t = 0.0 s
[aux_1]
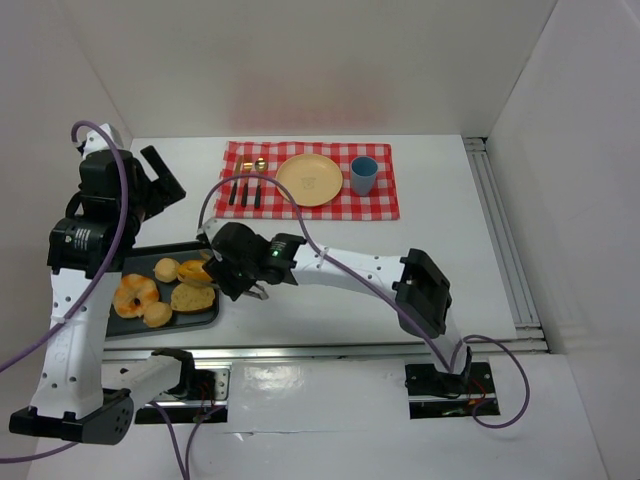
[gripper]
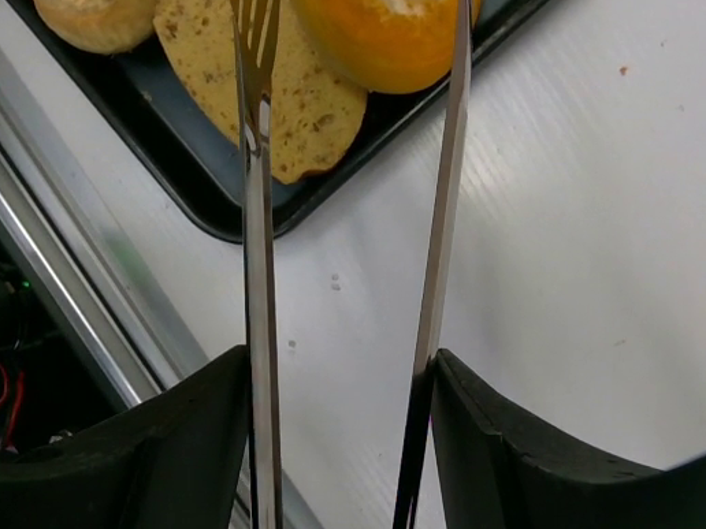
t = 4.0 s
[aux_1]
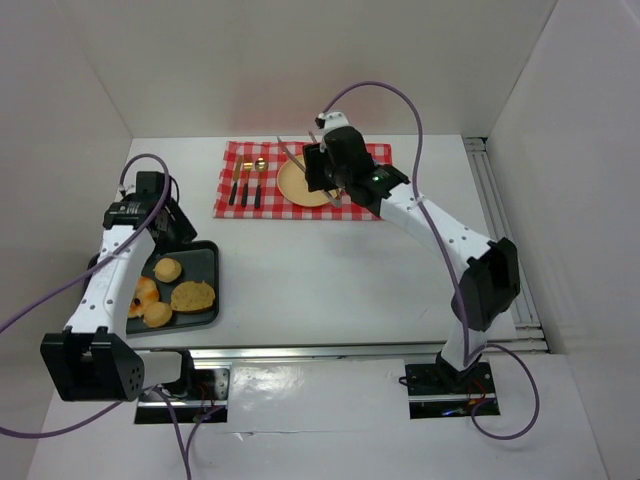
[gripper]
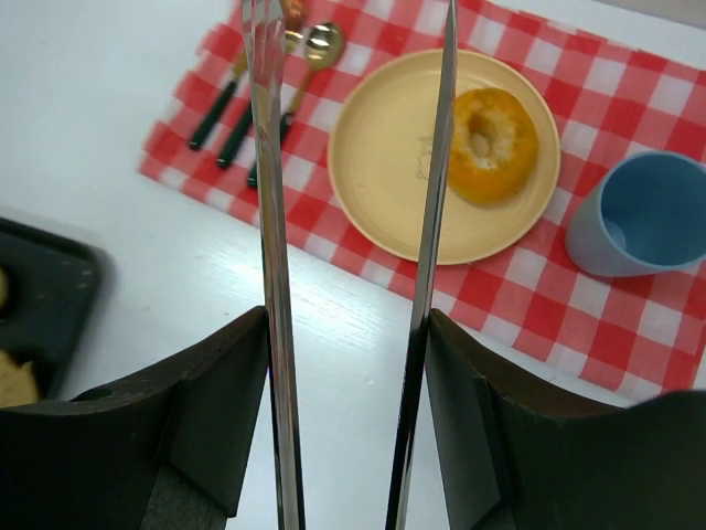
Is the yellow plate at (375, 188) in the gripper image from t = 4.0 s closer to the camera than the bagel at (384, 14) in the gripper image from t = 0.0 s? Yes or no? no
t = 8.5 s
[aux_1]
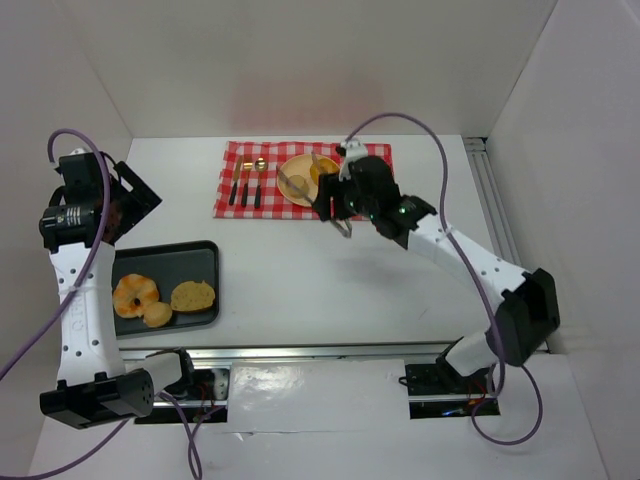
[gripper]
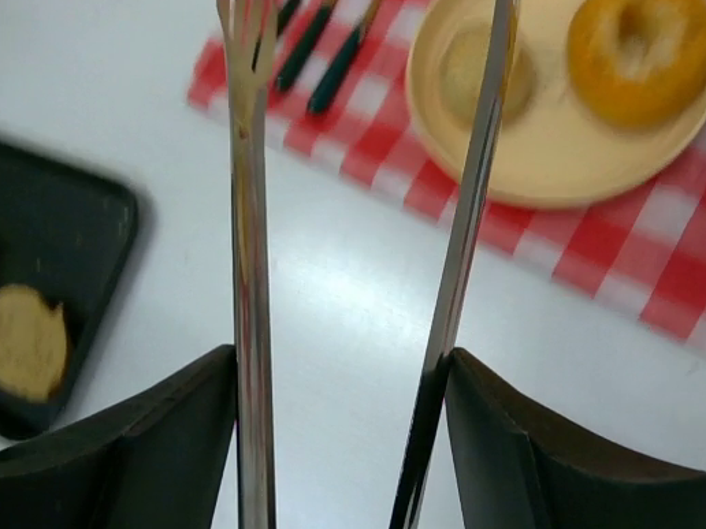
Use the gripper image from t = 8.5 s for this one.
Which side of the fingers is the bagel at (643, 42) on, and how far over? right 17.5 cm
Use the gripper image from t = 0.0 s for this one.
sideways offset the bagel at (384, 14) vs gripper right 1.4 cm
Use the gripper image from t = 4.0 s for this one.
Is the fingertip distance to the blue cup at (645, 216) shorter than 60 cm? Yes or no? yes
